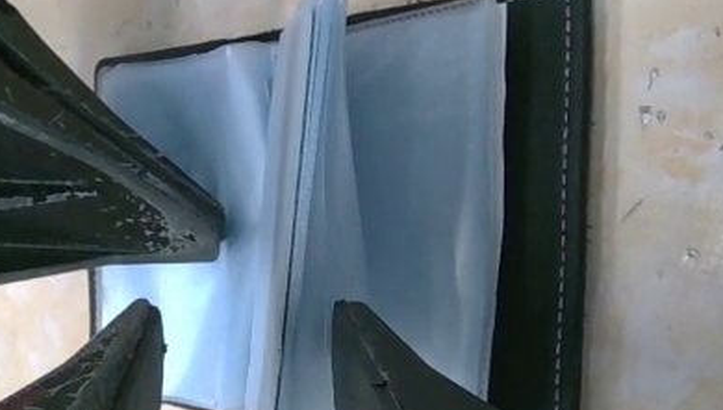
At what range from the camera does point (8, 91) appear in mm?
168

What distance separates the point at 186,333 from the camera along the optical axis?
0.720ft

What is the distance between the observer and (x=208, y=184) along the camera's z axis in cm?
21.5

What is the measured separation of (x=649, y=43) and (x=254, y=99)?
0.309ft

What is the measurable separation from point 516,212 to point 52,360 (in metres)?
0.184

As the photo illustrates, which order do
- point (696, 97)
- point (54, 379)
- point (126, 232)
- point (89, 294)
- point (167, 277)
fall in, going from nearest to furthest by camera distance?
point (54, 379) < point (696, 97) < point (126, 232) < point (167, 277) < point (89, 294)

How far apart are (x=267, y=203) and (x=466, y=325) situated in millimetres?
59

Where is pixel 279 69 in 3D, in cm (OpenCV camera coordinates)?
(-2.0, -3.2, 18.9)

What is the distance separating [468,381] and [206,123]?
3.90 inches

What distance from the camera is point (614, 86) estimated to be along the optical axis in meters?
0.160

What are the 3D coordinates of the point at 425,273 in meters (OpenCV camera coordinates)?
(0.013, 0.014, 0.169)

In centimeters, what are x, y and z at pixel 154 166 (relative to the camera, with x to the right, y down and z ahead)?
(-5.2, -1.0, 19.5)

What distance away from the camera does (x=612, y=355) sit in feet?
0.521

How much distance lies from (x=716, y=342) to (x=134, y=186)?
12.8cm

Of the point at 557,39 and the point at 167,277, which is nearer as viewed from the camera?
the point at 557,39

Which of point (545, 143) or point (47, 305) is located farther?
point (47, 305)

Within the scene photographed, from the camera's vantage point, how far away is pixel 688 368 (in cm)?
15.1

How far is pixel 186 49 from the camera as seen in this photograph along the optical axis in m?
0.230

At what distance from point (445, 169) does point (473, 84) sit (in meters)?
0.018

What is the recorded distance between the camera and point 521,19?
0.538 feet

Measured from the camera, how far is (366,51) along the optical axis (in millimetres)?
181

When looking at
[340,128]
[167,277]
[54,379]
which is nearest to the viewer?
[54,379]

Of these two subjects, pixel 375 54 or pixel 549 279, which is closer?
pixel 549 279
